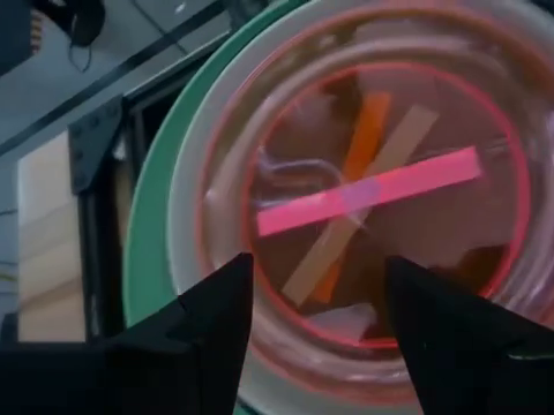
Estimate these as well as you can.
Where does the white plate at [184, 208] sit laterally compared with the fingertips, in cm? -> I need to move sideways to line up with the white plate at [184, 208], and the move is 6.6 cm left.
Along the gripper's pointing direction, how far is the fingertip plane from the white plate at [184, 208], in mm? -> Depth-wise, along the approach, the white plate at [184, 208] lies in front of the fingers by 87 mm.
